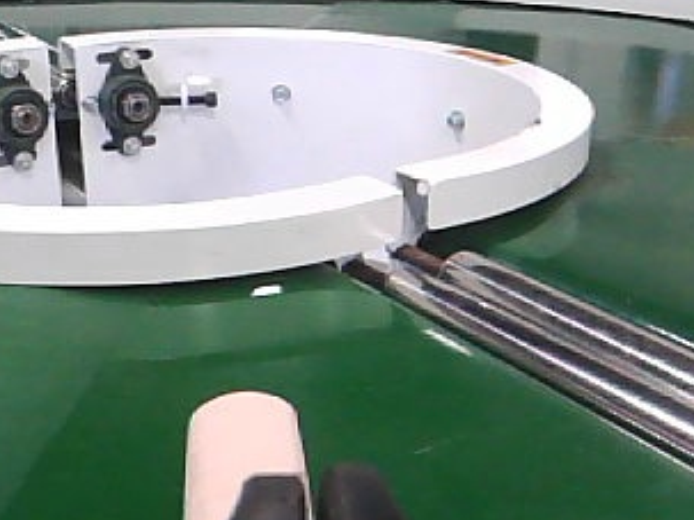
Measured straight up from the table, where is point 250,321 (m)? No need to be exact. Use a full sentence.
Point 250,321 is 0.00 m above the table.
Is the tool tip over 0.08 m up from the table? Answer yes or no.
Yes
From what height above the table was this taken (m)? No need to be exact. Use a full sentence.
The lens's height over the table is 0.25 m.
